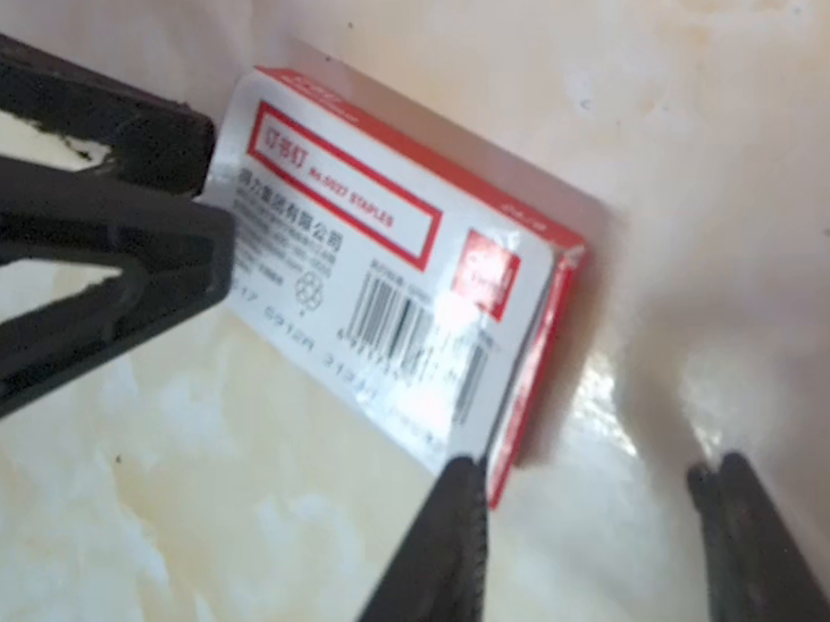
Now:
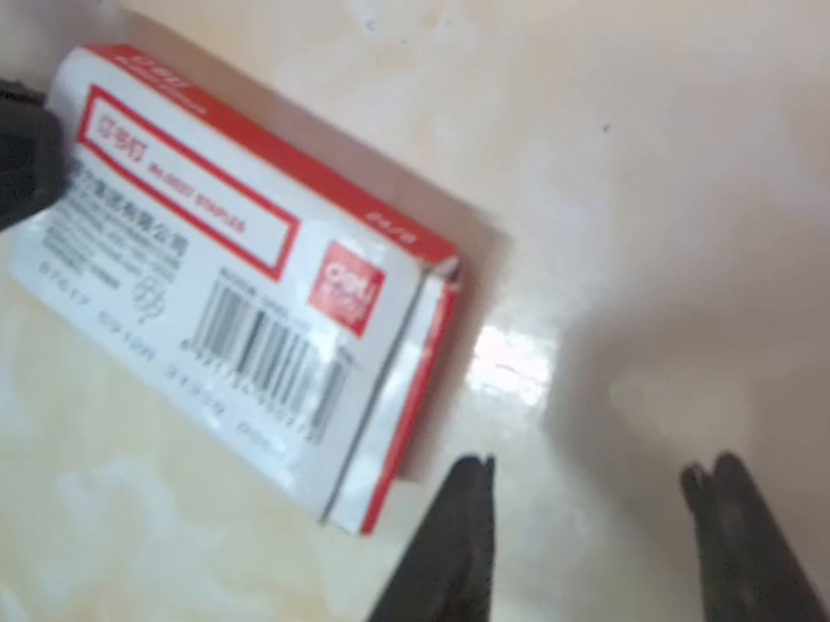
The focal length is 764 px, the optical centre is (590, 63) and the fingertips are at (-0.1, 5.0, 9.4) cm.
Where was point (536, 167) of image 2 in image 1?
[747, 259]
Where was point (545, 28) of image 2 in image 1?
[766, 122]
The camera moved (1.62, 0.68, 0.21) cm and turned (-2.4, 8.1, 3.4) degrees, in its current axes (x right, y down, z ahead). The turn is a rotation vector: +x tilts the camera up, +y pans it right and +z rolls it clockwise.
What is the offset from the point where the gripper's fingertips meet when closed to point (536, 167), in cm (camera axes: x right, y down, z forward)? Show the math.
Match in image 1: (747, 259)
Lens distortion: small
With the camera's turn undone = (747, 259) rotated by (2.4, -8.1, -3.4) degrees = (646, 216)
Parallax in x = 646 - 536 = 110 px
Pixels from centre = 646 - 590 = 56 px
Depth = (focal length × move right - pixels from centre × move ahead) / parallax = (764 × 1.62 - 56 × 0.21) / 110 = (1237.68 - 11.76) / 110 = 1225.92 / 110 = 11.1 cm
Right of the camera = (x - centre x) × depth / focal length = (536 - 590) × 11.1 / 764 = -0.8 cm
Down from the camera = (y - centre y) × depth / focal length = (167 - 63) × 11.1 / 764 = 1.5 cm
From the fingertips = (right, down, depth) - fingertips = (-0.8, 1.5, 11.1) - (-0.1, 5.0, 9.4) = (-0.7, -3.5, 1.7) cm
If I closed now, would that point be between the fingertips? no
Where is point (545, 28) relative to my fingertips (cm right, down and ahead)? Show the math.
Match in image 1: (766, 122)
Lens distortion: small
With the camera's turn undone = (766, 122) rotated by (2.4, -8.1, -3.4) degrees = (657, 82)
Parallax in x = 657 - 545 = 112 px
Pixels from centre = 657 - 590 = 67 px
Depth = (focal length × move right - pixels from centre × move ahead) / parallax = (764 × 1.62 - 67 × 0.21) / 112 = (1237.68 - 14.07) / 112 = 1223.61 / 112 = 10.9 cm
Right of the camera = (x - centre x) × depth / focal length = (545 - 590) × 10.9 / 764 = -0.6 cm
Down from the camera = (y - centre y) × depth / focal length = (28 - 63) × 10.9 / 764 = -0.5 cm
From the fingertips = (right, down, depth) - fingertips = (-0.6, -0.5, 10.9) - (-0.1, 5.0, 9.4) = (-0.5, -5.5, 1.5) cm
If I closed now, would that point be between the fingertips? no
